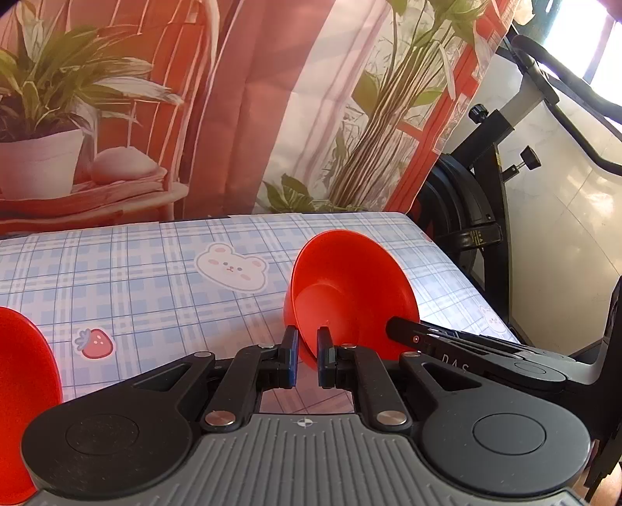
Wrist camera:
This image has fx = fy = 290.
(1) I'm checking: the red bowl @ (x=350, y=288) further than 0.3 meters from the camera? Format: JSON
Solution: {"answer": false}
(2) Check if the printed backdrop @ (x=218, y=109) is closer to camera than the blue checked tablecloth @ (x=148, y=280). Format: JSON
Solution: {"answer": false}
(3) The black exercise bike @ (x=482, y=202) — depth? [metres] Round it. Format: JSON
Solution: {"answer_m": 0.60}
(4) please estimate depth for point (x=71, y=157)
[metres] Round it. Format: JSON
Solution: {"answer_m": 0.24}
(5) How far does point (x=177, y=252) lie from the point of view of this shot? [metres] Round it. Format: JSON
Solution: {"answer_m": 0.25}
